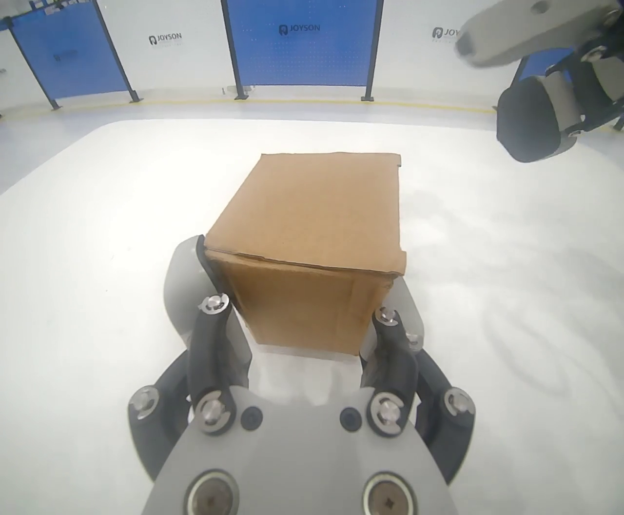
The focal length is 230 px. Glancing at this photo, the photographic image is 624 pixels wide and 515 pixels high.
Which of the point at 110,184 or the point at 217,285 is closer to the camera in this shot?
the point at 217,285

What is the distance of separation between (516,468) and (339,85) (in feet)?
10.422

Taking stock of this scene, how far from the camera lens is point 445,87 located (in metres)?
2.384

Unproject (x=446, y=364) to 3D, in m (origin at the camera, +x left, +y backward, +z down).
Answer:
(-0.098, -0.155, 0.072)

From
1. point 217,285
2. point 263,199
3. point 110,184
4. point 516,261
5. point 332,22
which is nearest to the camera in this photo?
point 217,285

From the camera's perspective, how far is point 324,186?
0.391 feet

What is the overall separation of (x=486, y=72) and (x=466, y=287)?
329.7 centimetres

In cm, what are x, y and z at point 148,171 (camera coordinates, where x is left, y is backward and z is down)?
(22.8, -33.5, -12.8)

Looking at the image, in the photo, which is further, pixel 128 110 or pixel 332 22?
pixel 128 110

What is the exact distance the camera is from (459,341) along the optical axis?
6.48 inches

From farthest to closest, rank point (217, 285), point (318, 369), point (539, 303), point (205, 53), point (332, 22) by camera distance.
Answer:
point (205, 53) → point (332, 22) → point (539, 303) → point (318, 369) → point (217, 285)

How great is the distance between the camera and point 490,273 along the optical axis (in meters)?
0.204

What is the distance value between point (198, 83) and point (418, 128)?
3.270 meters

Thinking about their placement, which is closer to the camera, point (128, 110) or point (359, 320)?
point (359, 320)

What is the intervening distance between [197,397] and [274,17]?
10.381 ft

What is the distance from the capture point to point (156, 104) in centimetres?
277.0

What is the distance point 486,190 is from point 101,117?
3.795 metres

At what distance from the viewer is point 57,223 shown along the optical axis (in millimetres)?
262

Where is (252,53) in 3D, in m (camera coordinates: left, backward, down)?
(0.539, -2.400, -2.196)

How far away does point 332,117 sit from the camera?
2288 mm

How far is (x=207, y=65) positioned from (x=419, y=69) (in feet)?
7.613

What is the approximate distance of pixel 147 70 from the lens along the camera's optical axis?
2609 millimetres

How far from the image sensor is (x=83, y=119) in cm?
258.1
